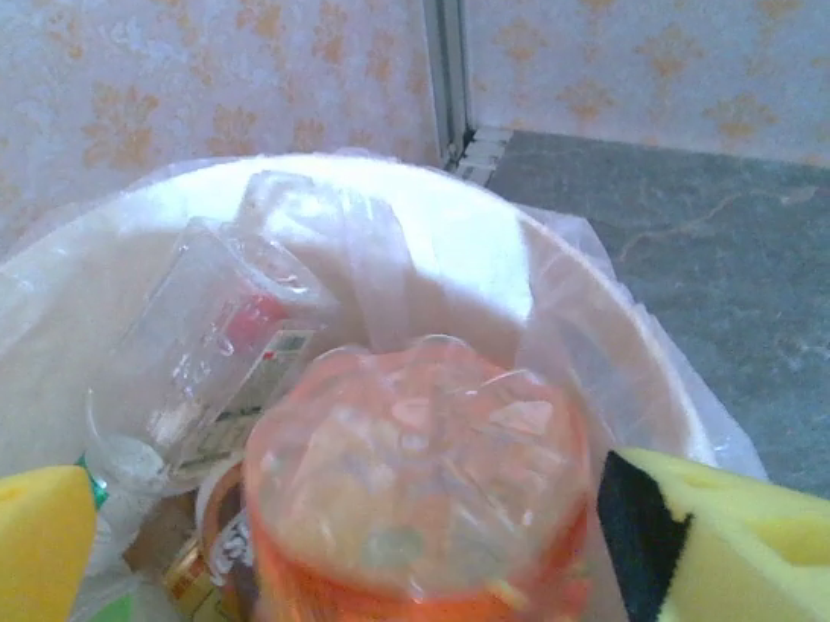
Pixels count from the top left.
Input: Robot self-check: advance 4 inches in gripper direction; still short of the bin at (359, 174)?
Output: yes
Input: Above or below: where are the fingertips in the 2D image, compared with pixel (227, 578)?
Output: above
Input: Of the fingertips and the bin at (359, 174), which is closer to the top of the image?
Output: the bin at (359, 174)
